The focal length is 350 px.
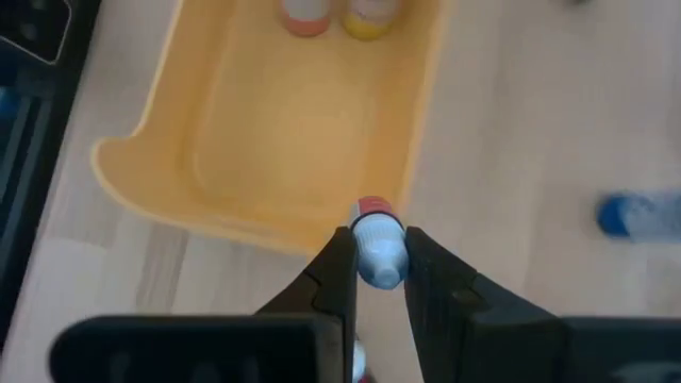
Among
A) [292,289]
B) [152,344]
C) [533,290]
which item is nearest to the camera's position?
[152,344]

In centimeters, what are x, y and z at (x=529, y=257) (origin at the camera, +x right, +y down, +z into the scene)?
(13.1, 4.6, 24.0)

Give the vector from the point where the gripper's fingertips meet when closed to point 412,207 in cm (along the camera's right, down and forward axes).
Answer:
(3.7, -0.8, 12.4)

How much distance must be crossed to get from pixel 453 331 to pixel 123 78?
0.254 metres

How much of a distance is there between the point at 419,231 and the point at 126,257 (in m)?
0.200

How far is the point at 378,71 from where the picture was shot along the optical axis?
0.239 meters

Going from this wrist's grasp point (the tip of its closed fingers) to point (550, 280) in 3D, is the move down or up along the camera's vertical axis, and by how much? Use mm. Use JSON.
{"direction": "down", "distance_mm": 44}

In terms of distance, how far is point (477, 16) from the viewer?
0.252 meters

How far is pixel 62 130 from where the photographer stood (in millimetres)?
222

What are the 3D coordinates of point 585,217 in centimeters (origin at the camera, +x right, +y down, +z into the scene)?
(17.6, 1.9, 24.7)

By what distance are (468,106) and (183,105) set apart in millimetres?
190

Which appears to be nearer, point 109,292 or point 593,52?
point 109,292

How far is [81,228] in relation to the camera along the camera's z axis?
217 millimetres

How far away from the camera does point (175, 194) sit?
20.8 centimetres

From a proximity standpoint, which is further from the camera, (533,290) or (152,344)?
(533,290)

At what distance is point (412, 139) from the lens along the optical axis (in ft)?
0.597

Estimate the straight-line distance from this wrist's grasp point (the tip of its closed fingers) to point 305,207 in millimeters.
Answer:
121

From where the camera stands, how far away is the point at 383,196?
0.656ft

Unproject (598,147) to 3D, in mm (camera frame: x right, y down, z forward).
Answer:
(189, -33, 253)

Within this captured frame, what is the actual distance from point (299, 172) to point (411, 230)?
5.42 inches

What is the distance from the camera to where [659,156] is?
0.257 meters

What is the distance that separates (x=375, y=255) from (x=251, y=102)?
17.2cm

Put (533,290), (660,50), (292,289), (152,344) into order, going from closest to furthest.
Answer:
(152,344), (292,289), (533,290), (660,50)

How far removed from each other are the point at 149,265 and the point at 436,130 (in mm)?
210

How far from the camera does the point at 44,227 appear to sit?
0.215m

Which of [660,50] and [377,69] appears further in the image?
[660,50]

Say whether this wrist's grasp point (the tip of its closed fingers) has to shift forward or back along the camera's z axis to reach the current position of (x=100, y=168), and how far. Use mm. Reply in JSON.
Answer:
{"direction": "forward", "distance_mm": 43}
